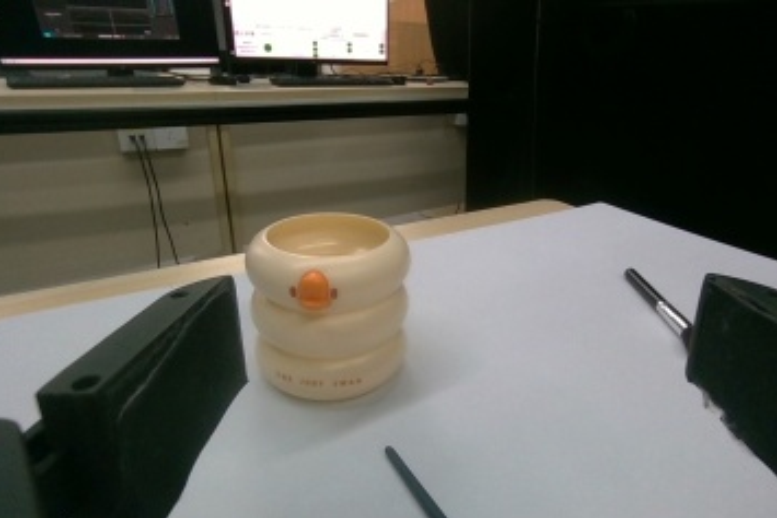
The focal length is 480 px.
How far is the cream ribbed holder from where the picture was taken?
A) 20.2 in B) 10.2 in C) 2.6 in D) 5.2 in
B) 10.2 in
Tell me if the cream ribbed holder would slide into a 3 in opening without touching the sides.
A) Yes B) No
B) No
